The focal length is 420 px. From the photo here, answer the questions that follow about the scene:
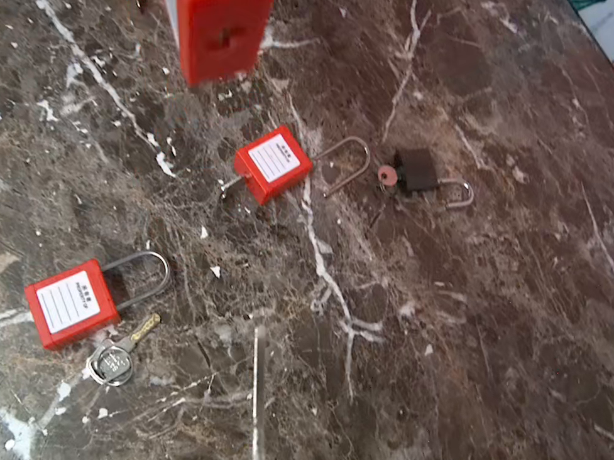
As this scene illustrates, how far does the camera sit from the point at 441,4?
449 mm

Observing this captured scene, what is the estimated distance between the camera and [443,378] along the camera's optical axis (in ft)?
1.039

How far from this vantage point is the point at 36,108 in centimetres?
29.7

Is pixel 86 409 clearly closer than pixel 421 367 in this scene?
Yes

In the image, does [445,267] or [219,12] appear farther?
[445,267]

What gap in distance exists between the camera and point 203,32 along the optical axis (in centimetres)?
9.1

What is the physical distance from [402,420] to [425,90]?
0.266m

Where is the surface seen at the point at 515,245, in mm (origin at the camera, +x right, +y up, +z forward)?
(168, -13, 375)

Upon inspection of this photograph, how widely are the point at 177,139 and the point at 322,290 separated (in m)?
0.154

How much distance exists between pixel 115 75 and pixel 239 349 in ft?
0.725

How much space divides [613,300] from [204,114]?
0.363m

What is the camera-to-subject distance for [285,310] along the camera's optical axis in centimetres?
30.0

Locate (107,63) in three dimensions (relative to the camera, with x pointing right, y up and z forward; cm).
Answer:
(-15.9, 12.4, 32.6)

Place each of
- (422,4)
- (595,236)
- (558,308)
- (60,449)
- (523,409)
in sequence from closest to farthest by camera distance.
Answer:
(60,449), (523,409), (558,308), (595,236), (422,4)

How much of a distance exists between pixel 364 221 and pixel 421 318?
0.081 meters

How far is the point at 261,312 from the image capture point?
11.60 inches

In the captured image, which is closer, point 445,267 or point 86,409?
point 86,409

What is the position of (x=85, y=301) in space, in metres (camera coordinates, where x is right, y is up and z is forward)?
(-0.137, -0.041, 0.244)

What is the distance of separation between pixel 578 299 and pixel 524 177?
10.4 cm

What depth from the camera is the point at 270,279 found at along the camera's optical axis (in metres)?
0.305

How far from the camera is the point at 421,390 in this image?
30.9cm

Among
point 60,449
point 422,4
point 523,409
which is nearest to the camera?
point 60,449

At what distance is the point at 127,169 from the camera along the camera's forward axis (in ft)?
0.987
